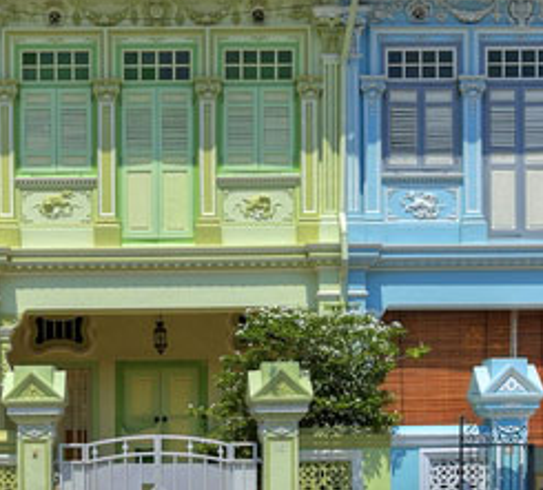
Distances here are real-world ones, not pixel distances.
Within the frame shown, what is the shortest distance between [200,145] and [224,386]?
3.61 m

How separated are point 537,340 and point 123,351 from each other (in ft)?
17.8

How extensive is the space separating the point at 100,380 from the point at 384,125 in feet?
17.1

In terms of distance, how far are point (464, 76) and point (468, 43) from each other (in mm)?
426

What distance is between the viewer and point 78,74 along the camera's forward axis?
1749 centimetres

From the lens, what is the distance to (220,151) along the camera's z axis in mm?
17712

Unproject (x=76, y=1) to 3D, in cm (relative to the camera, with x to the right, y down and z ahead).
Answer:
(-237, -297, 1734)

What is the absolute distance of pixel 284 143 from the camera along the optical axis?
699 inches

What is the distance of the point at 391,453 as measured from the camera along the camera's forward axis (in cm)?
1399

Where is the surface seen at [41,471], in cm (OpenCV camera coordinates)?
(-217, 212, 1367)

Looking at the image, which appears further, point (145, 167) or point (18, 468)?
point (145, 167)

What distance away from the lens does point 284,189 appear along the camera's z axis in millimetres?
17815

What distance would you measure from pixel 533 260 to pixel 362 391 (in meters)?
3.93

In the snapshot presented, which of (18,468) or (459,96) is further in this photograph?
(459,96)

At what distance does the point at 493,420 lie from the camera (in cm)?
1417

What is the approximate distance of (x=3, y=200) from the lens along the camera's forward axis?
17.4 m

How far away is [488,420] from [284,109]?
205 inches

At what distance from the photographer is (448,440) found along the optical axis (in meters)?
13.9

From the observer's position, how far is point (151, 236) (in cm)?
1765

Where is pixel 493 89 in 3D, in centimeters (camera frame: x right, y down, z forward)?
(274, -192, 1796)

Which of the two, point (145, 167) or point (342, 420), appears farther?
point (145, 167)
